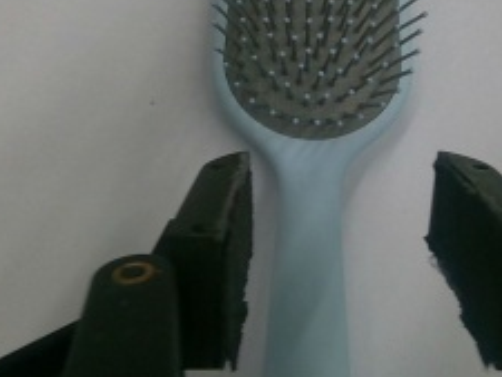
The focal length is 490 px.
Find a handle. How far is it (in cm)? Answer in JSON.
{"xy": [306, 373], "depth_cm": 13.3}
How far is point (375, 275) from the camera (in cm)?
17.4
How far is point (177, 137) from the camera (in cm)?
18.3
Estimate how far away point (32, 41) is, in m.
0.189
